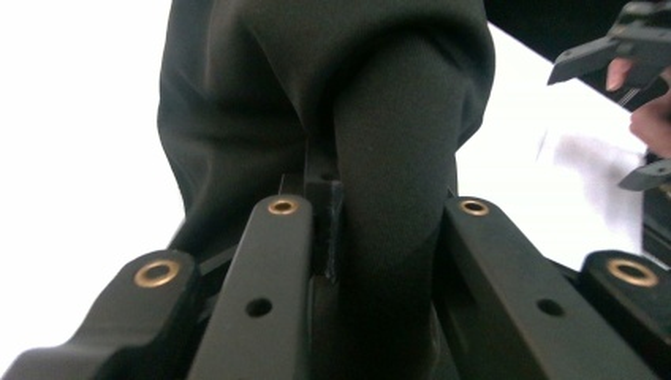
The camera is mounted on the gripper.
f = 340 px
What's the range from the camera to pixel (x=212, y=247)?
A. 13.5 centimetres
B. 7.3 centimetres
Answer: A. 13.5 centimetres
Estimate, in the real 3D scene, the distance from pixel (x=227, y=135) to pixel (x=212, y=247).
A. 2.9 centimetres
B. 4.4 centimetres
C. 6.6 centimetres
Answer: B. 4.4 centimetres
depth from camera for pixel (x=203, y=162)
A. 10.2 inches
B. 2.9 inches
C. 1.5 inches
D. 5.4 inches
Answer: D. 5.4 inches
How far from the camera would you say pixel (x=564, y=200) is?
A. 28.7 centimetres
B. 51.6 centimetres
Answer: A. 28.7 centimetres
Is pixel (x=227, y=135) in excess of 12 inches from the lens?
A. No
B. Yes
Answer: A. No
